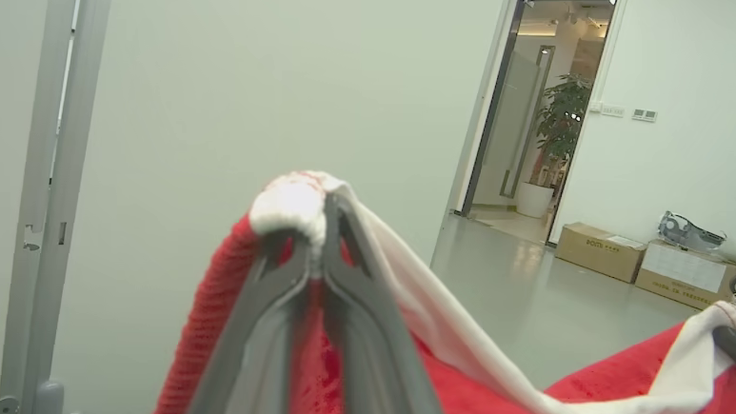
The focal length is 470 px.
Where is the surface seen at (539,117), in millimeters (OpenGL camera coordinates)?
(1688, 900, -4866)

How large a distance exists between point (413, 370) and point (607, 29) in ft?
16.444

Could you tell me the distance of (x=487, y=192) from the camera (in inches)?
200.11

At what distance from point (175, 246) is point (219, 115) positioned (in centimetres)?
23.9

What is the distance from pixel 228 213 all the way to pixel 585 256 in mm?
3761

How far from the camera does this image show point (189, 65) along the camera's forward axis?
690 millimetres

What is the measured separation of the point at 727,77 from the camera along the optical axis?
3.778 metres

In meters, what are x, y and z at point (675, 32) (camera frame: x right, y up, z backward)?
(2.463, 1.410, -3.988)

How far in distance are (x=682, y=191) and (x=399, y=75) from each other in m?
3.747

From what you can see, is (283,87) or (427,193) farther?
(427,193)

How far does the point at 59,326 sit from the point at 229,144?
1.302ft

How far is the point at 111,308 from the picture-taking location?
71.3 cm

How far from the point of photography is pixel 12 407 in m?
0.629

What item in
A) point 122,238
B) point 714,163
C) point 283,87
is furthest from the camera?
point 714,163

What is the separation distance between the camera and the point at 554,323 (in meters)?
2.597

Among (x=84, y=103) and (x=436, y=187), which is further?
(x=436, y=187)

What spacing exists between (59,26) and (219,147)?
305 mm

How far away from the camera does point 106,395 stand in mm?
749

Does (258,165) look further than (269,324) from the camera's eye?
Yes

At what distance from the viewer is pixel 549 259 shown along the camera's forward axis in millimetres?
3985

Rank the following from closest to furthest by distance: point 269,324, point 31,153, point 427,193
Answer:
point 269,324
point 31,153
point 427,193

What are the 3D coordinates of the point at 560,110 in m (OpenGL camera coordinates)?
(1.840, 0.938, -4.740)

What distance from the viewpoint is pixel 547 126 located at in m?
4.818
